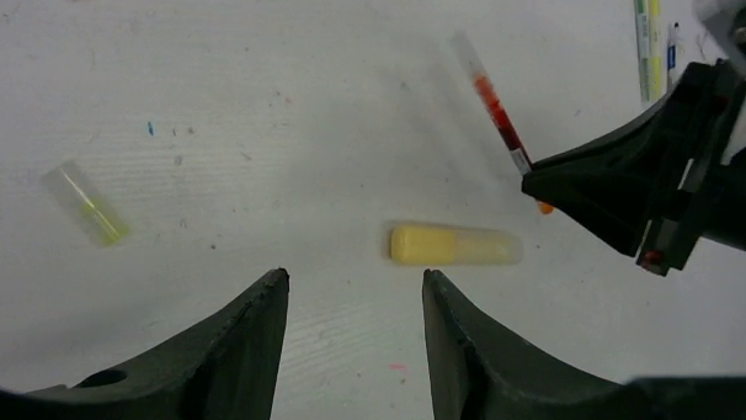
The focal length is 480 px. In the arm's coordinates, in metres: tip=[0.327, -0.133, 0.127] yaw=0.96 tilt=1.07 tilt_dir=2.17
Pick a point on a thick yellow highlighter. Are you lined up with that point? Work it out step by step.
Thick yellow highlighter: pixel (417, 244)
Going straight down, the gripper lands at: (242, 265)
Error right in the image ≈ 0.101 m
Error up in the image ≈ 0.012 m
Image right, in the arm's axes = (cos(yaw), sin(yaw)) = (cos(0.96), sin(0.96)) = (0.574, 0.819)
Image up, in the arm's axes = (-sin(yaw), cos(yaw)) = (-0.819, 0.574)
Move = error right × image right + error up × image up = 0.101 × (0.574, 0.819) + 0.012 × (-0.819, 0.574) = (0.048, 0.090) m
Target = tip + move = (0.327, -0.133) + (0.048, 0.090) = (0.375, -0.043) m
Length of the move = √(0.048² + 0.090²) = 0.102 m
Lined up (within 0.02 m)? 0.102 ≥ 0.02, so no
